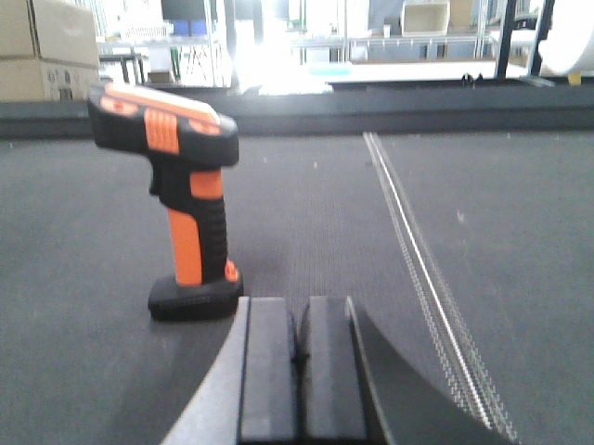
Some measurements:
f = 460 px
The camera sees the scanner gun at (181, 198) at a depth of 343 millimetres.
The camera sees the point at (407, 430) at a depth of 69 millimetres.
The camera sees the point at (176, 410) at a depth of 289 millimetres.
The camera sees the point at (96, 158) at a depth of 830 millimetres.
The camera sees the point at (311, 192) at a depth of 641 millimetres.
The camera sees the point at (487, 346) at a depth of 337 millimetres.
